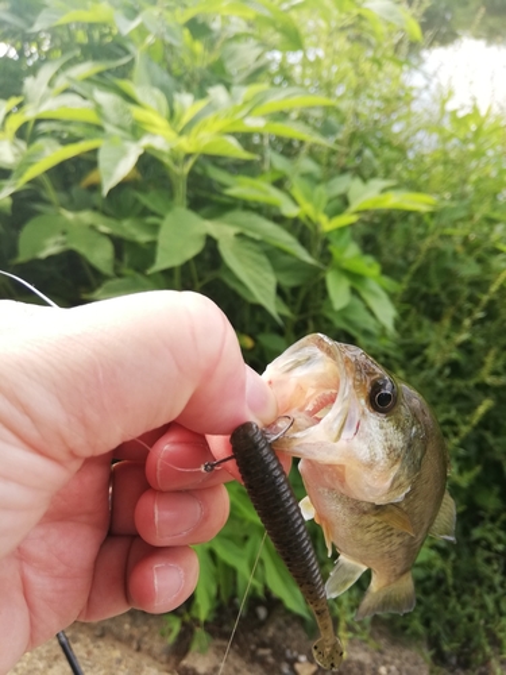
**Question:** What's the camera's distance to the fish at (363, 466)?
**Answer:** 0.250 m

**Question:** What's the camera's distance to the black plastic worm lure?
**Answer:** 0.237 m

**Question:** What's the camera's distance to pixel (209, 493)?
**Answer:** 0.313 m

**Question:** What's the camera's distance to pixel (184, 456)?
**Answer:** 0.282 m

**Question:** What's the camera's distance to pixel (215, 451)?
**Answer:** 0.282 m

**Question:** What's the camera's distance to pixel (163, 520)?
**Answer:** 0.305 m

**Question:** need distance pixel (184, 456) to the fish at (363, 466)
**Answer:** 0.064 m

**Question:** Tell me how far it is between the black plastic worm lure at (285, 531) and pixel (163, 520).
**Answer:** 0.080 m

